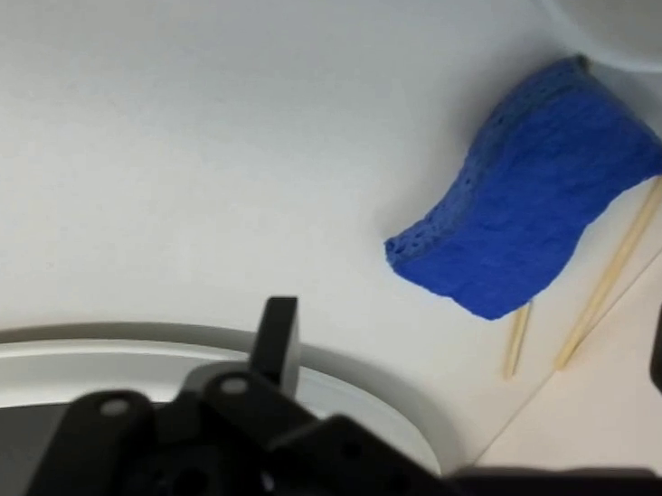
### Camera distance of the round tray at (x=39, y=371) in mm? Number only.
285

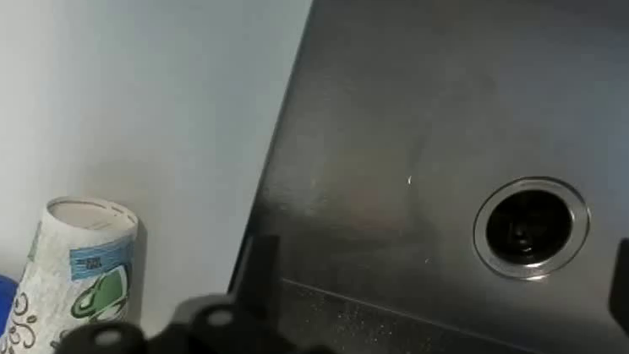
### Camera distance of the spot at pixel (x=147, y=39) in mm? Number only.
408

